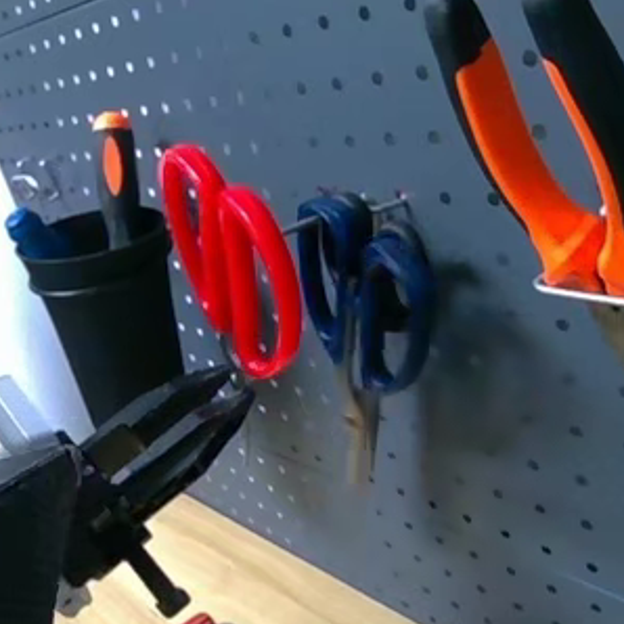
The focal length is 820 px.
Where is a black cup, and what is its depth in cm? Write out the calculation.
Position in the image: (105, 296)
Opposite edges: (58, 333), (168, 281)
Apparent size = sqrt((168 - 58)**2 + (333 - 281)**2) = 122 px
True size ~ 6.9 cm
Depth = focal length * true size / apparent size = 820 * 6.9 / 122 = 46.4 cm
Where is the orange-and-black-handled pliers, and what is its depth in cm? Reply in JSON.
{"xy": [622, 254], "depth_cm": 23.1}
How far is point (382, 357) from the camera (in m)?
0.362
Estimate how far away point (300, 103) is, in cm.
37.3
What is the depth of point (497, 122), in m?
0.226
